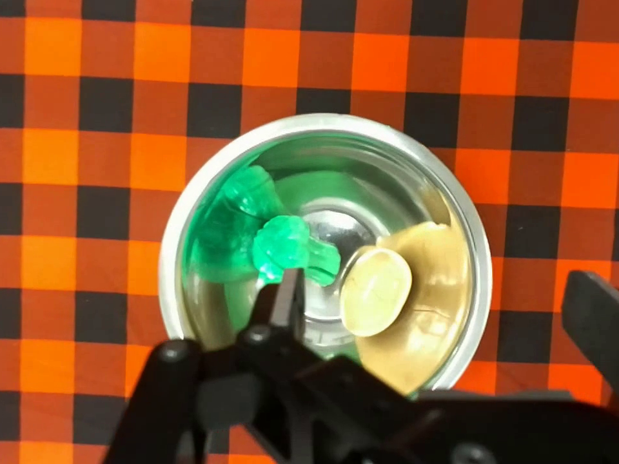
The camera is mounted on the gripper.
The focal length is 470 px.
Q: Now find how far the silver basin at <322, 122> is from the spot at pixel <191, 294>. In m, please.
A: 0.140
Q: need distance the spot at pixel <235, 266> to the spot at pixel <251, 261>
In m, please.
A: 0.013
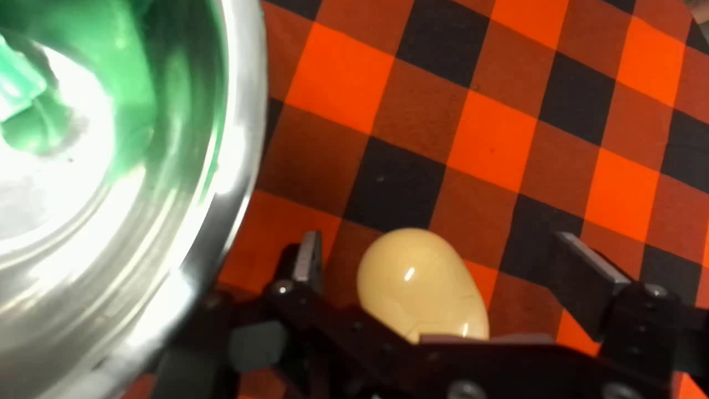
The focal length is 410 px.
Q: Now find how far the spot at pixel <94, 132> is from the egg at <421, 282>. In m, please.
A: 0.138
Q: need distance the spot at pixel <455, 243> to the spot at pixel <414, 317>
In m, please.
A: 0.057
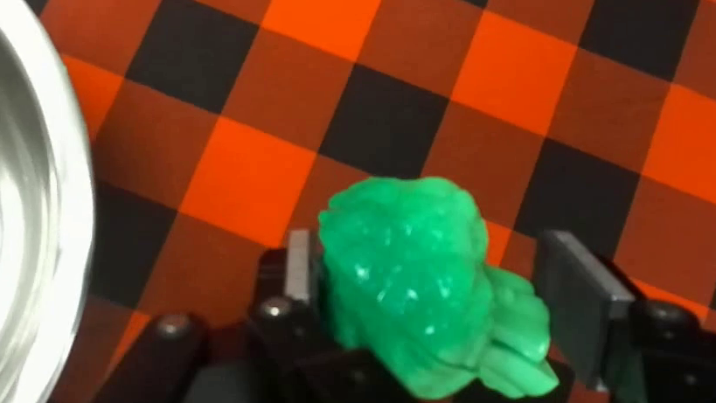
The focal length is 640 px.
Q: Now find how far the broccoli at <406, 274> is from the spot at pixel <487, 180>. In m, please.
A: 0.131
Q: need distance the spot at pixel <511, 117> to the spot at pixel <21, 178>
In m, please.
A: 0.188
